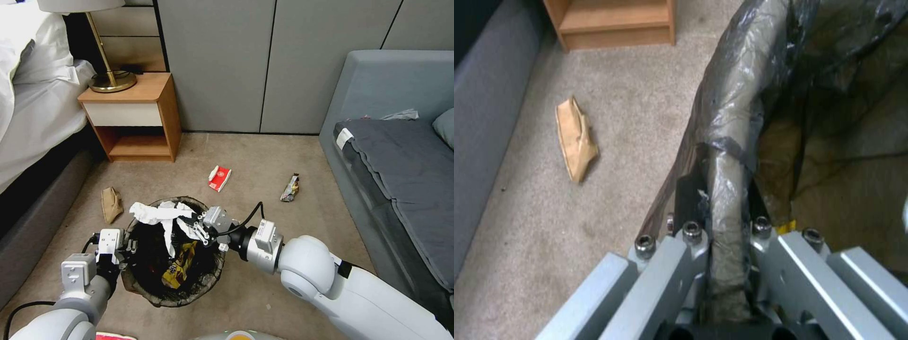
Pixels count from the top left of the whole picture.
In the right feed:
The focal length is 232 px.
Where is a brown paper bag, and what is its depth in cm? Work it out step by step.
Position in the image: (575, 138)
Endpoints: (566, 100), (586, 172)
Span in the image = sqrt((586 - 566)**2 + (172 - 100)**2) = 75 px
Physical span ~ 18.6 cm
Depth = focal length * physical span / span in the image = 232 * 18.6 / 75 = 57.5 cm
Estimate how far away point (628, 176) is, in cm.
58.2
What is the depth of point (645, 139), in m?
0.628
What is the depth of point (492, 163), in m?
0.585
